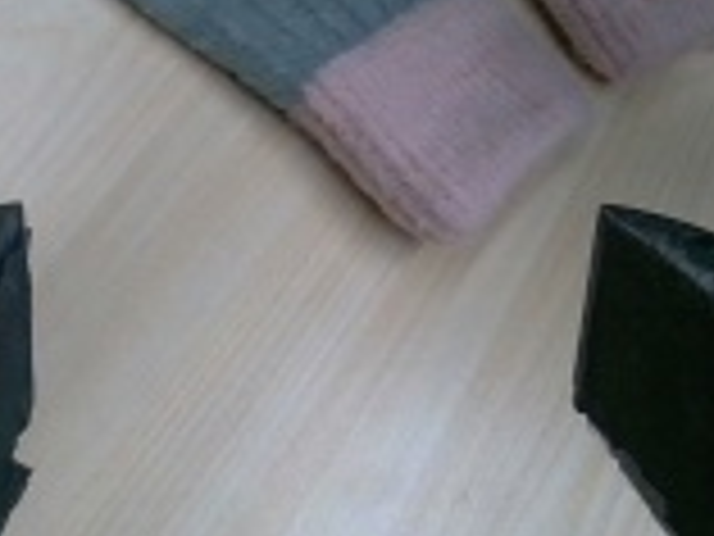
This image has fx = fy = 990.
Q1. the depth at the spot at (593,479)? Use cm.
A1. Close to 24.9 centimetres.

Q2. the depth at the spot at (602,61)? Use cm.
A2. Close to 29.8 centimetres.

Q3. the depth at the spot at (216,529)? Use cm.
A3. Close to 19.8 centimetres.

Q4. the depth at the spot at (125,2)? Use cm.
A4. Close to 23.6 centimetres.

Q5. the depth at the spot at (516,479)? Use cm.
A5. Close to 23.8 centimetres.

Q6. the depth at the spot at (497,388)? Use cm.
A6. Close to 24.5 centimetres.

